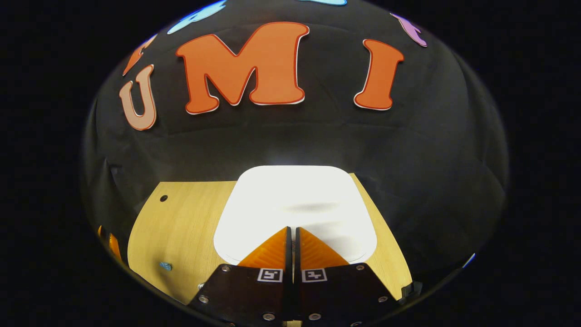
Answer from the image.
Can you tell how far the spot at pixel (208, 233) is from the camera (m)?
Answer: 0.373 m
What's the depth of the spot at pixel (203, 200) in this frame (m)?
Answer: 0.488 m
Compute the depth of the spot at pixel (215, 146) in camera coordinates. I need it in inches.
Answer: 19.5 in
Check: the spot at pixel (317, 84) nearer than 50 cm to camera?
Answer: yes
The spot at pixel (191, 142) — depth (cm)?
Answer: 46.5 cm
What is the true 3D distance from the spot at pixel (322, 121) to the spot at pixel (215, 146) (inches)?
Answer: 15.8 in
